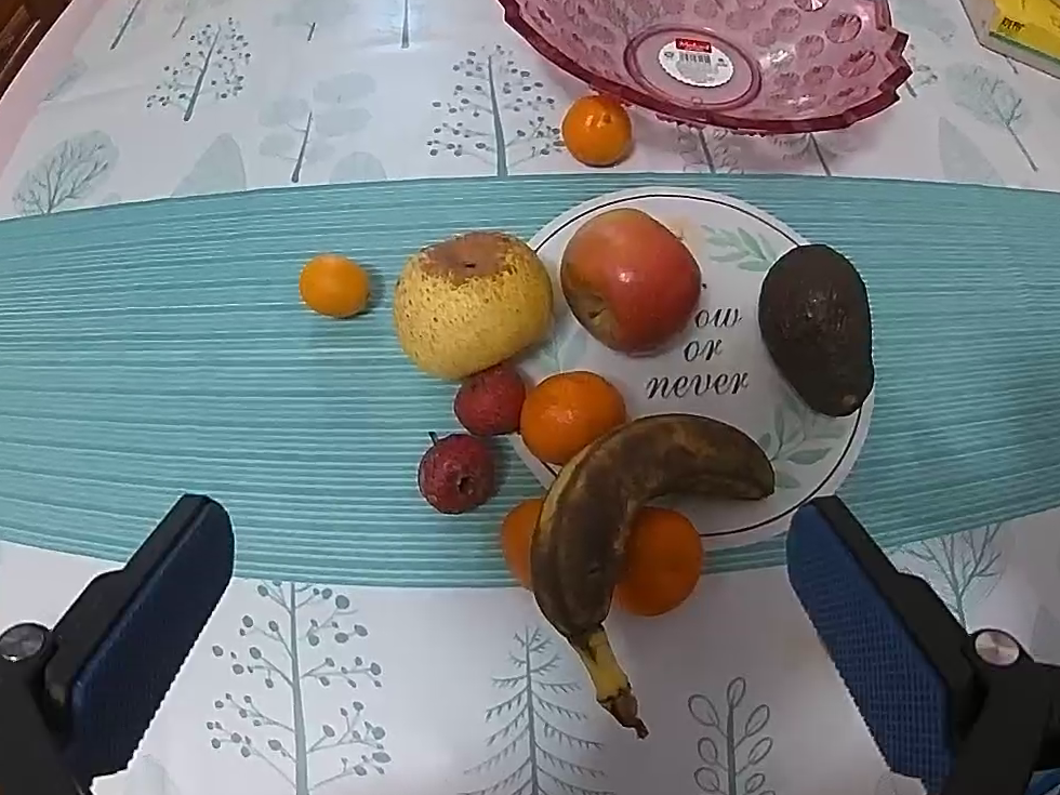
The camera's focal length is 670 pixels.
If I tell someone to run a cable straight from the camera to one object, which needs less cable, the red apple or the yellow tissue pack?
The red apple
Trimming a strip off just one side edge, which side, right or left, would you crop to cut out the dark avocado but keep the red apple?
Right
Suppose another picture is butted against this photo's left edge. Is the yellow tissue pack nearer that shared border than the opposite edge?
No
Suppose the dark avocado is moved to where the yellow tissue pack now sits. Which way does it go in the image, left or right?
Right
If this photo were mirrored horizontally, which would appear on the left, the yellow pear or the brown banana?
The brown banana
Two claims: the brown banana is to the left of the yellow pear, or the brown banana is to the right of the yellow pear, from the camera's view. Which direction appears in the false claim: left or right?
Left
